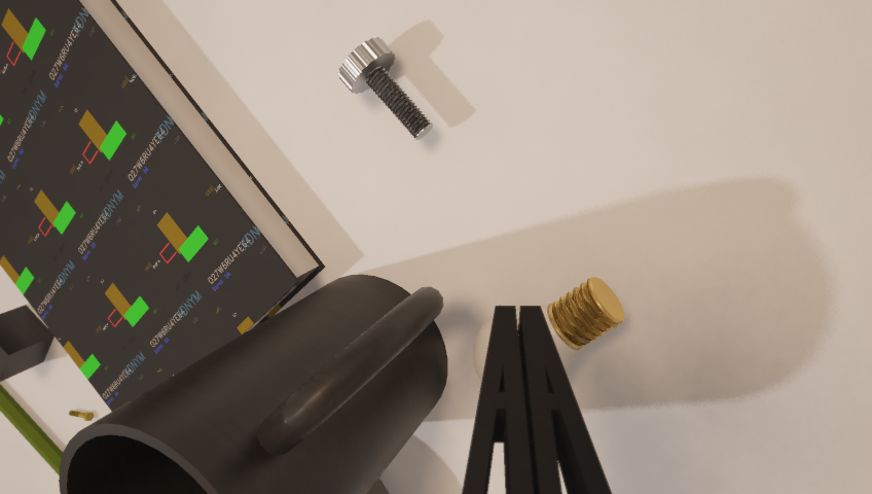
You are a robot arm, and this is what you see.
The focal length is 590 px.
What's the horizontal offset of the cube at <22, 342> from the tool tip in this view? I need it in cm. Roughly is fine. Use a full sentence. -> Relative to the jaws, the side-to-side position of the cube at <22, 342> is 24 centimetres left.
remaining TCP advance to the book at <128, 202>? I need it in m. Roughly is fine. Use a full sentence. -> The book at <128, 202> lies ahead of the gripper tips, along the gripper axis, by 0.11 metres.
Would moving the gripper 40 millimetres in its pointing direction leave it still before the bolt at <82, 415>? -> Yes.
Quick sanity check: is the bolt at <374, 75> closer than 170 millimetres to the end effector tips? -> Yes.
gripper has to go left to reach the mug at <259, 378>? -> Yes.
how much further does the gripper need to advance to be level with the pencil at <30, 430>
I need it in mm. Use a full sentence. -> The forward distance from the fingertips along the gripper's pointing direction to the pencil at <30, 430> is 104 millimetres.
